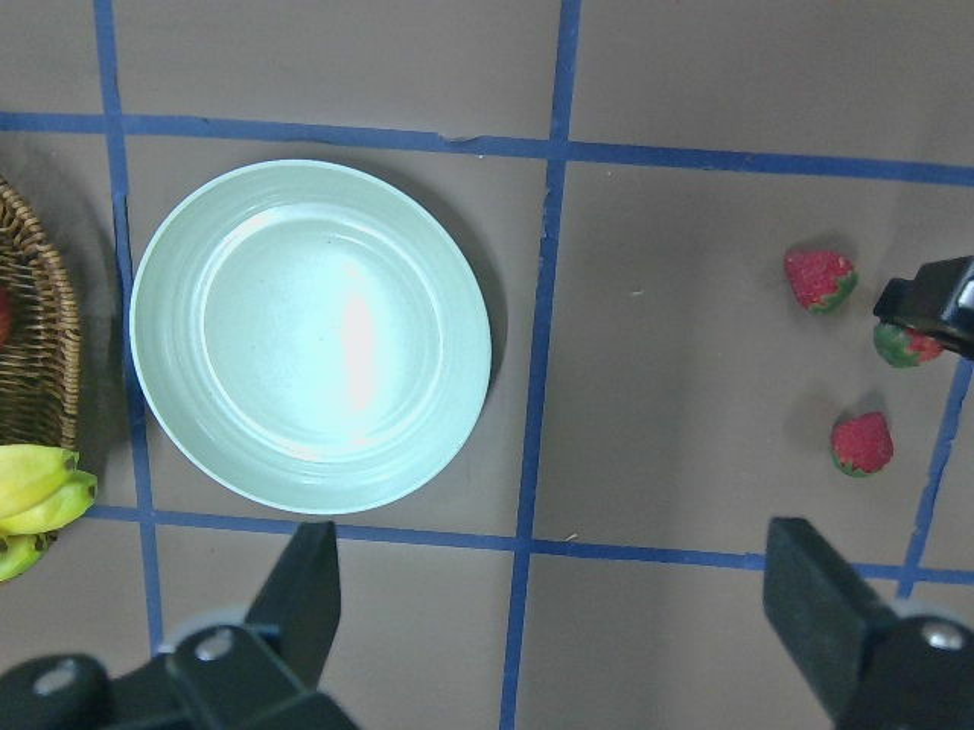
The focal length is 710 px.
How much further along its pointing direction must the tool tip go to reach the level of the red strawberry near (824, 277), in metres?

Roughly 0.21 m.

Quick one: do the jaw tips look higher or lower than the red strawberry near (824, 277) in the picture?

Lower.

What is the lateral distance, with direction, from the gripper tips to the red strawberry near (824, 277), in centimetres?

15 cm right.

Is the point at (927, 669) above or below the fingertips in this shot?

Below.

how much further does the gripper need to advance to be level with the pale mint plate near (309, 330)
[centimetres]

Roughly 24 cm.

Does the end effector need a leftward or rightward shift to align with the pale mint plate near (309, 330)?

Left.

